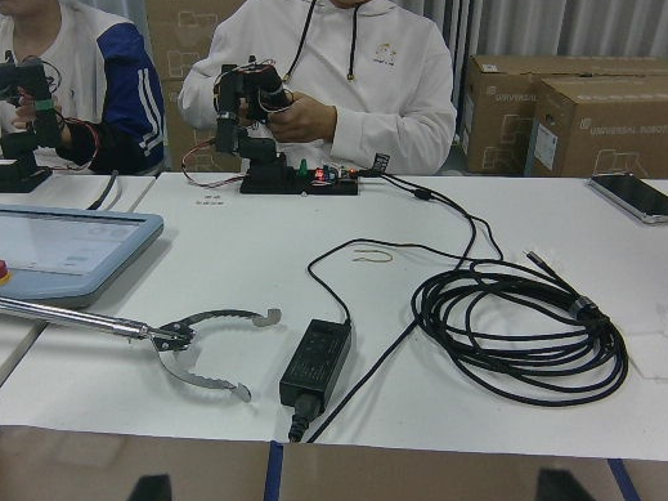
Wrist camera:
Camera distance of the spot at (77,473)? No need to be exact. Tell me briefly.
It's 40 cm away.
Compare the depth of the spot at (27,335) and the spot at (613,204). Which is farther? Tell me briefly.
The spot at (613,204) is farther.
Is the spot at (14,268) more than 50 cm from where the picture was taken? Return a boolean.
True
How far back from the lens is the spot at (112,148)? No need to be exact. Tell me briefly.
About 126 cm.
